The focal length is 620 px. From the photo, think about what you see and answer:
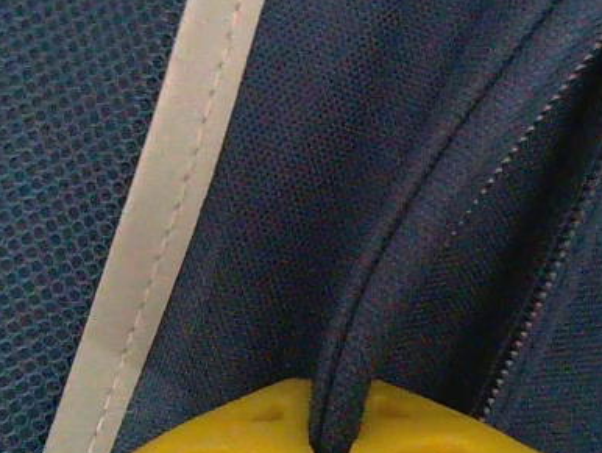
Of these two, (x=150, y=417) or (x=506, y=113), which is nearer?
(x=506, y=113)

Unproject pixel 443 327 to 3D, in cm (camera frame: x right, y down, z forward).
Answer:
(2.5, 1.7, 10.7)

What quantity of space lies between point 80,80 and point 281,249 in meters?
0.041

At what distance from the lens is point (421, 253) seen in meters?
0.073

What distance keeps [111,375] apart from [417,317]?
51 millimetres

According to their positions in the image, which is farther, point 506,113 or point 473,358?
point 473,358

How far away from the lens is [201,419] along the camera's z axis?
3.17 inches

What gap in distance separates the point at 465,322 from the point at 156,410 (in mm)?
54

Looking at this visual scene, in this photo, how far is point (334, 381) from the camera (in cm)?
7.5

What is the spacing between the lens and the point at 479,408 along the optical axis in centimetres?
10.0

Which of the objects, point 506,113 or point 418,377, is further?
point 418,377

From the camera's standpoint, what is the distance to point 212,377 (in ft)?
0.340

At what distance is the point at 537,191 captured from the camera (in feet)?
0.337

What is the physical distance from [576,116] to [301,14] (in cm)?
4.9

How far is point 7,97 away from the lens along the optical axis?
0.090 metres

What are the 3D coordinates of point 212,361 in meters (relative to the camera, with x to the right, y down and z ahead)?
(-0.014, 0.022, 0.103)

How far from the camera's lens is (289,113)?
9.8cm

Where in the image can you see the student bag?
(446, 124)
